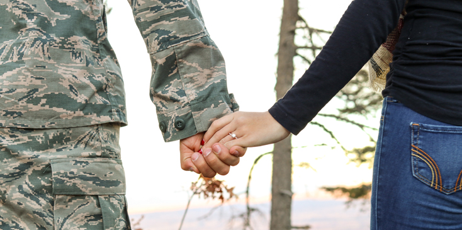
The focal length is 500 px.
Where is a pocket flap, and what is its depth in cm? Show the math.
Position in the image: (88, 176)
Edge pixels: (52, 175), (124, 178)
Size in the image = sqrt((124 - 52)^2 + (178 - 175)^2) = 72 px
Actual size: about 14.5 cm
Depth = focal length * actual size / size in the image = 500 * 14.5 / 72 = 100.7 cm
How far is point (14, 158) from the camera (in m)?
0.97
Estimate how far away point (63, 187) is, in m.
0.98
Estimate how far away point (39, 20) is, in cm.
100.9
